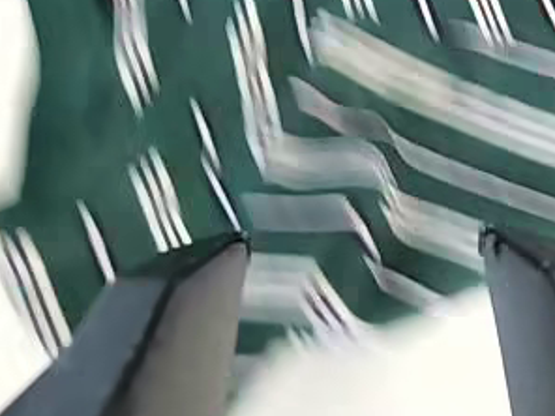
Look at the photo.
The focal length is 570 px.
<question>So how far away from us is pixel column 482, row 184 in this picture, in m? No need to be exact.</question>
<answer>0.18 meters.</answer>
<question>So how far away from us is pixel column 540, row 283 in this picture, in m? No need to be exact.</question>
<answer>0.07 meters.</answer>
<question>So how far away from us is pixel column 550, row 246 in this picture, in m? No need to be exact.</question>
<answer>0.08 meters.</answer>
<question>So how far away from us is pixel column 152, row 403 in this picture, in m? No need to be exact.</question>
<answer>0.07 meters.</answer>
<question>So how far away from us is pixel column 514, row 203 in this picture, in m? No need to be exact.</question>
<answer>0.17 meters.</answer>
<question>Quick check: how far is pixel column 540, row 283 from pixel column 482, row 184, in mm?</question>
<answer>112 millimeters.</answer>
